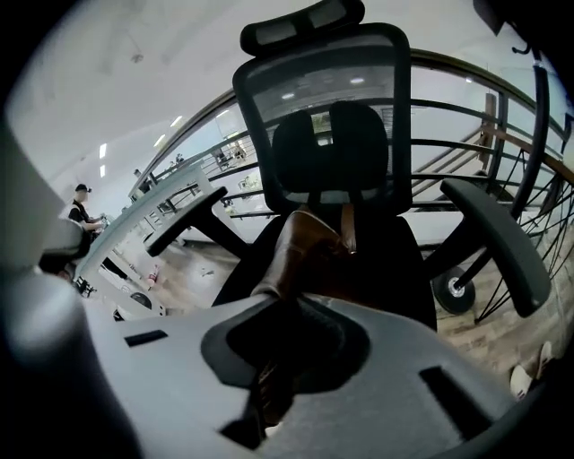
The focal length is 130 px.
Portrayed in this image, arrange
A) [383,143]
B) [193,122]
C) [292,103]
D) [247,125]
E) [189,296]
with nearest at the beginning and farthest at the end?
[383,143] → [292,103] → [247,125] → [193,122] → [189,296]

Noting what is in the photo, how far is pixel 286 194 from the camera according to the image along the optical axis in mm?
446

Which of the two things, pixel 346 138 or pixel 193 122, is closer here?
pixel 346 138

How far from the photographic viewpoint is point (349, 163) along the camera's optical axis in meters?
0.318

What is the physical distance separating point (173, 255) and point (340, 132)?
6.592 ft

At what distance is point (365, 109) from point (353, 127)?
5.4cm

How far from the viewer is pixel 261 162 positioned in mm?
401

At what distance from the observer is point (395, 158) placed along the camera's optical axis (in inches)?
10.00

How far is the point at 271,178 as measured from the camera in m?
0.425

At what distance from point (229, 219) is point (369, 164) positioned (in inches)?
33.35

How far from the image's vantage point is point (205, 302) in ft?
2.652

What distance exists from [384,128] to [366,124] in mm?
44

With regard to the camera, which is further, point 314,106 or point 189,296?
point 189,296

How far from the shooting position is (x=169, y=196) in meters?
0.497

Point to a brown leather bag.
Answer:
(309, 255)

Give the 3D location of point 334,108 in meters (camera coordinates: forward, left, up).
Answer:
(0.261, -0.117, 0.293)

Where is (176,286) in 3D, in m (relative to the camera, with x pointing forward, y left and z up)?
(0.994, 1.045, -0.565)

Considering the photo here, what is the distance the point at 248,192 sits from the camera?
87.9 cm
